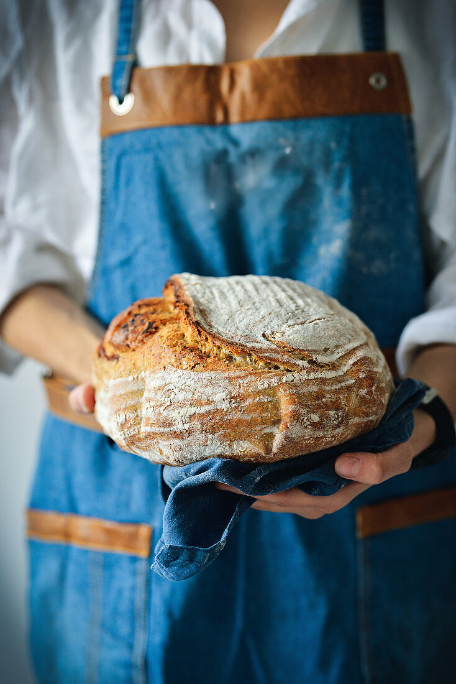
Question: depth check: the spot at pixel (68, 479) vs the scored bread crust at pixel (238, 372), which is farther
Answer: the spot at pixel (68, 479)

Question: Hey, which is nearer the camera, the blue kitchen towel or the spot at pixel (87, 74)?
Answer: the blue kitchen towel

Question: Report the point-to-point distance between the scored bread crust at pixel (238, 372) and the blue kitchen towel at pixel (223, 510).
Answer: 11.7 cm

Question: Please determine whether the spot at pixel (239, 295) is closer to the camera than the spot at pixel (259, 125). (yes/no)
Answer: yes

Question: How far is the spot at pixel (239, 295) from the spot at pixel (259, 125)?
Answer: 25.0 cm

Question: How long would a straight line from the spot at pixel (87, 74) to the spot at pixel (68, 479) be?
Answer: 48.6 cm

